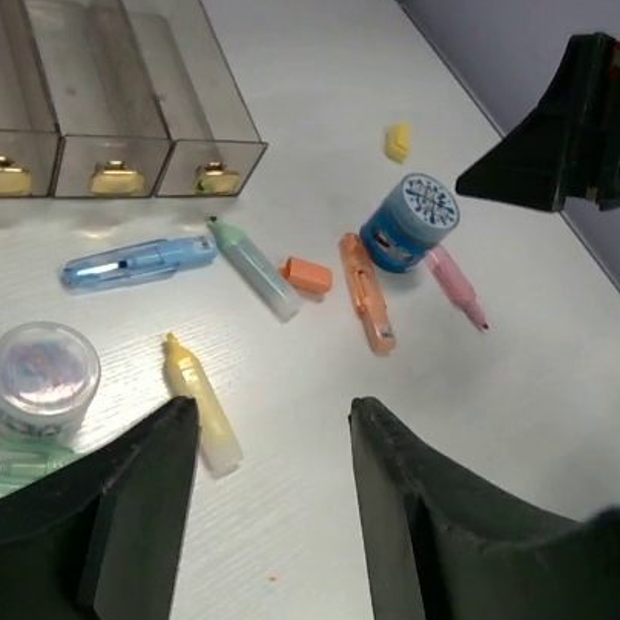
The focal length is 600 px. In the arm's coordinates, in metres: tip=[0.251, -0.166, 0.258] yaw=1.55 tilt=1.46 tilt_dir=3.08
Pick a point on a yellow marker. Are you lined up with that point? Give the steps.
Yellow marker: at (186, 375)
Where the gripper would land if lowered vertically: (104, 582)
Error right in the image ≈ 0.032 m
Error up in the image ≈ 0.135 m
Image right, in the arm's axes = (cos(yaw), sin(yaw)) = (cos(1.55), sin(1.55)) = (0.021, 1.000)
Image up, in the arm's axes = (-sin(yaw), cos(yaw)) = (-1.000, 0.021)
Move = error right * image right + error up * image up = 0.032 * (0.021, 1.000) + 0.135 * (-1.000, 0.021) = (-0.134, 0.035) m
Target = tip + move = (0.251, -0.166) + (-0.134, 0.035) = (0.117, -0.131) m
Length of the move = sqrt((-0.134)^2 + 0.035^2) = 0.138 m
Lined up (within 0.02 m)? 0.138 >= 0.02, so no
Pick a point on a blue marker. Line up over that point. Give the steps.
Blue marker: at (155, 260)
Where the gripper would land if lowered vertically: (104, 582)
Error right in the image ≈ -0.002 m
Error up in the image ≈ 0.222 m
Image right, in the arm's axes = (cos(yaw), sin(yaw)) = (cos(1.55), sin(1.55)) = (0.021, 1.000)
Image up, in the arm's axes = (-sin(yaw), cos(yaw)) = (-1.000, 0.021)
Move = error right * image right + error up * image up = -0.002 * (0.021, 1.000) + 0.222 * (-1.000, 0.021) = (-0.222, 0.003) m
Target = tip + move = (0.251, -0.166) + (-0.222, 0.003) = (0.029, -0.163) m
Length of the move = sqrt((-0.222)^2 + 0.003^2) = 0.222 m
Lined up already (within 0.02 m)? 0.222 >= 0.02, so no
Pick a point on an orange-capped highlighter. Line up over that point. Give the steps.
Orange-capped highlighter: at (359, 272)
Where the gripper would land if lowered vertically: (104, 582)
Error right in the image ≈ 0.175 m
Error up in the image ≈ 0.271 m
Image right, in the arm's axes = (cos(yaw), sin(yaw)) = (cos(1.55), sin(1.55)) = (0.021, 1.000)
Image up, in the arm's axes = (-sin(yaw), cos(yaw)) = (-1.000, 0.021)
Move = error right * image right + error up * image up = 0.175 * (0.021, 1.000) + 0.271 * (-1.000, 0.021) = (-0.267, 0.181) m
Target = tip + move = (0.251, -0.166) + (-0.267, 0.181) = (-0.016, 0.015) m
Length of the move = sqrt((-0.267)^2 + 0.181^2) = 0.323 m
Lined up already (within 0.02 m)? 0.323 >= 0.02, so no
